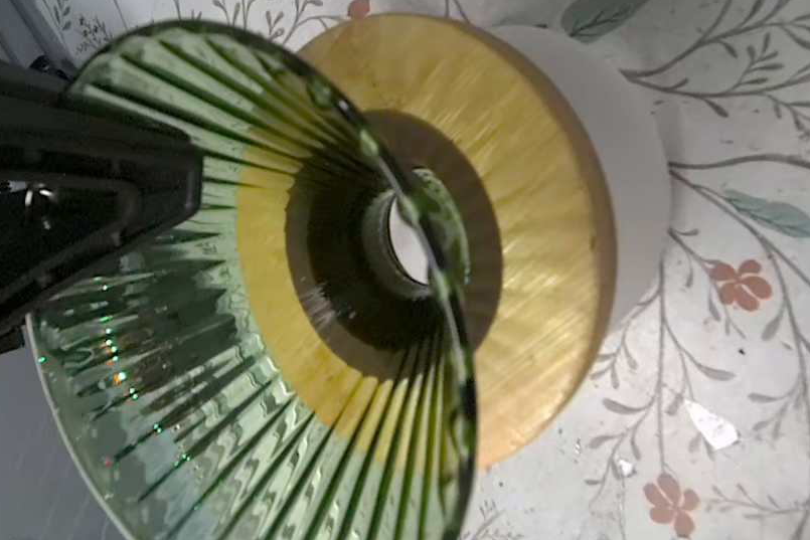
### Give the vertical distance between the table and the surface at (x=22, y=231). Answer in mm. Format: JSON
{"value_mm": 160}

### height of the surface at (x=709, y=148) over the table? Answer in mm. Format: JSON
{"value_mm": 0}

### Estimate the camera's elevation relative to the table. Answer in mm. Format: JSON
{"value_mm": 223}

